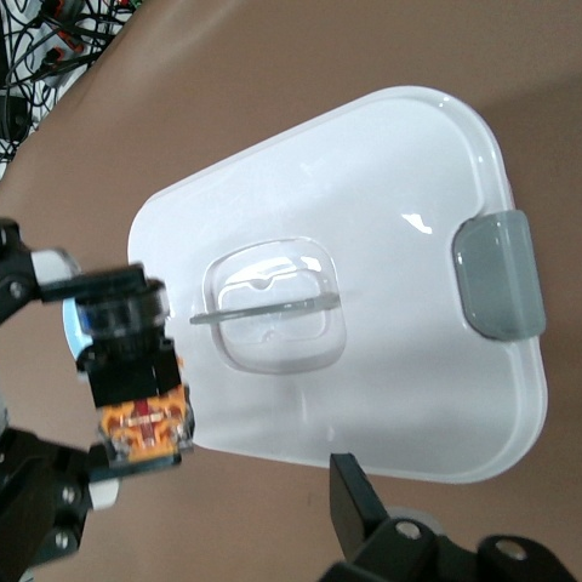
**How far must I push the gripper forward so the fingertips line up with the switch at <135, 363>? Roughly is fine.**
3 centimetres

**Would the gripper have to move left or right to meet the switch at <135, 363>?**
Left

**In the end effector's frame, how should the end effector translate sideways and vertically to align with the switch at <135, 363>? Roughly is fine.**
2 centimetres to the left; 3 centimetres up

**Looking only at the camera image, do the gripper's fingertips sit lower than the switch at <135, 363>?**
Yes

